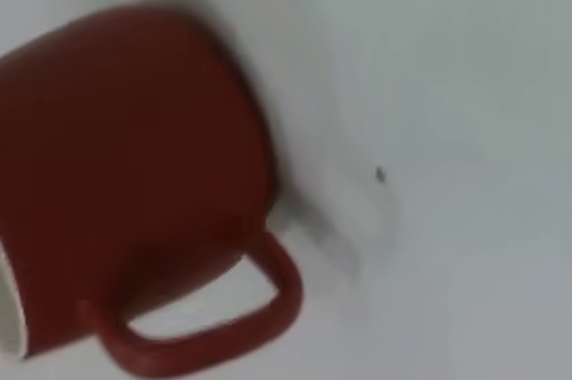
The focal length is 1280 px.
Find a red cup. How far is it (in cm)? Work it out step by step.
Position in the image: (93, 176)
Edge pixels: (40, 38), (179, 374)
Size in pixels = √((179 - 40)² + (374 - 38)²) = 364 px
Real size ≈ 11.0 cm
Distance = focal length × real size / size in pixels = 1280 × 11.0 / 364 = 38.7 cm
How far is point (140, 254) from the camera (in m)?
0.364
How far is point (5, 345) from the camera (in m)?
0.382
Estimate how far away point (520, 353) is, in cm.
33.5
